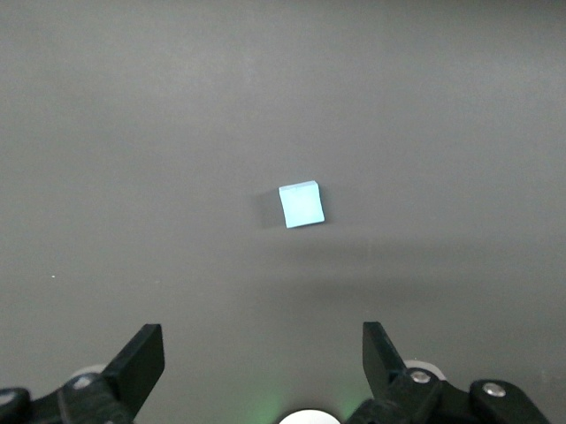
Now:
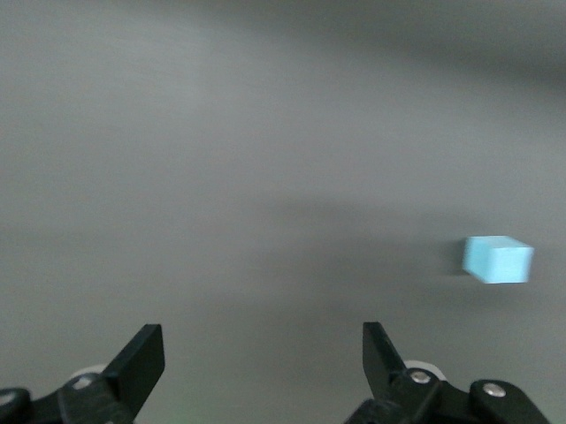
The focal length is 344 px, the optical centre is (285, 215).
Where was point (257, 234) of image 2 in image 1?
[436, 185]
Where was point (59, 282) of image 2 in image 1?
[258, 246]
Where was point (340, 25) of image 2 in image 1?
out of view
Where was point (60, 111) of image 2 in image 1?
[266, 90]
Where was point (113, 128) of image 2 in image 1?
[310, 100]
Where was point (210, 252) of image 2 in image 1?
[393, 206]
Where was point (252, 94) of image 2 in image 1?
[430, 56]
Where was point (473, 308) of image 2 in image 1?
out of view
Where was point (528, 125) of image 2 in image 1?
out of view
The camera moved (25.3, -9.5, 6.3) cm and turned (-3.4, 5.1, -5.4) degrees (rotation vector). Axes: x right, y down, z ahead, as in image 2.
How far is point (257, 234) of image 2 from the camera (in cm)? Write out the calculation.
Match in image 1: (436, 185)
Lens distortion: small
With the camera's turn undone = (436, 185) rotated by (3.4, -5.1, 5.4) degrees = (405, 178)
Parallax in x = 405 - 257 = 148 px
Pixels from centre = 405 - 285 = 120 px
Depth = (focal length · move right - pixels from centre · move ahead) / parallax = (344 · 25.3 - 120 · 6.3) / 148 = (8703.2 - 756) / 148 = 7947.2 / 148 = 53.7 cm
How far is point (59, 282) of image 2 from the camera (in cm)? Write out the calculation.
Match in image 1: (258, 246)
Lens distortion: small
With the camera's turn undone = (258, 246) rotated by (3.4, -5.1, 5.4) degrees = (225, 222)
Parallax in x = 225 - 59 = 166 px
Pixels from centre = 225 - 285 = -60 px
Depth = (focal length · move right - pixels from centre · move ahead) / parallax = (344 · 25.3 - (-60) · 6.3) / 166 = (8703.2 - (-378)) / 166 = 9081.2 / 166 = 54.7 cm
